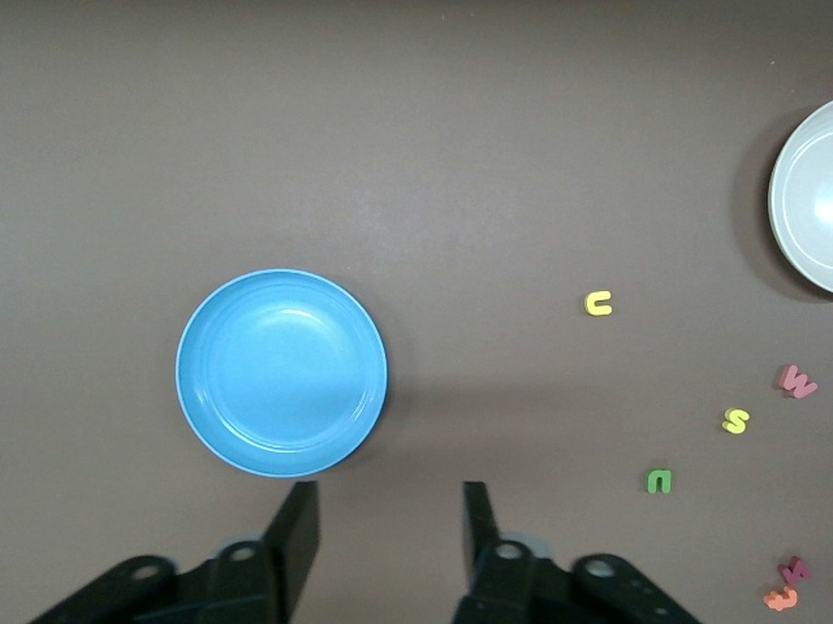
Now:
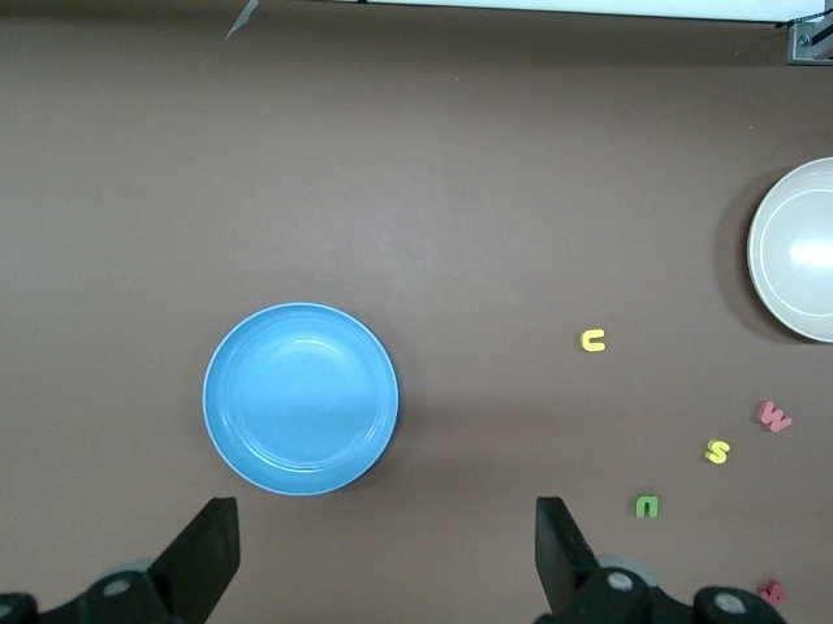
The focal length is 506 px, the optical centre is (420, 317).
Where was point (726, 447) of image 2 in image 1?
[745, 416]
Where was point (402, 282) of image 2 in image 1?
[389, 245]
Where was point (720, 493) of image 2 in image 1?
[738, 465]
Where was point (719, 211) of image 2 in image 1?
[736, 157]
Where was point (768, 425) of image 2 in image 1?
[791, 391]
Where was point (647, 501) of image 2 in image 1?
[659, 475]
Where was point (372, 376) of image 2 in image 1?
[359, 347]
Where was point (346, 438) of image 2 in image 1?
[333, 415]
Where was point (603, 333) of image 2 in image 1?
[609, 295]
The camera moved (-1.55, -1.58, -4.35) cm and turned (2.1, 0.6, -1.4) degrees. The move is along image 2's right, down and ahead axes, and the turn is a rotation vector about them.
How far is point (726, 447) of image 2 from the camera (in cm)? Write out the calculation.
In image 1: (745, 416)
Lens distortion: small
Without the rotation = (745, 416) rotated by (-2.1, -0.6, 1.4) degrees = (737, 443)
Shift in x = 737 - 726 = 11 px
Pixels from centre = 737 - 420 = 317 px
Depth = (focal length * move right - pixels from centre * move ahead) / shift = (506 * (-1.55) - 317 * (-4.35)) / 11 = (-784.3 - (-1378.95)) / 11 = 594.65 / 11 = 54.1 cm
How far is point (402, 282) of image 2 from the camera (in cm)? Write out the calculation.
In image 1: (389, 245)
Lens distortion: small
Without the rotation = (389, 245) rotated by (-2.1, -0.6, 1.4) degrees = (385, 263)
Shift in y = 263 - 282 = -19 px
Pixels from centre = 263 - 317 = -54 px
Depth = (focal length * move down - pixels from centre * move ahead) / shift = (506 * (-1.58) - (-54) * (-4.35)) / (-19) = (-799.48 - 234.9) / (-19) = -1034.38 / (-19) = 54.4 cm
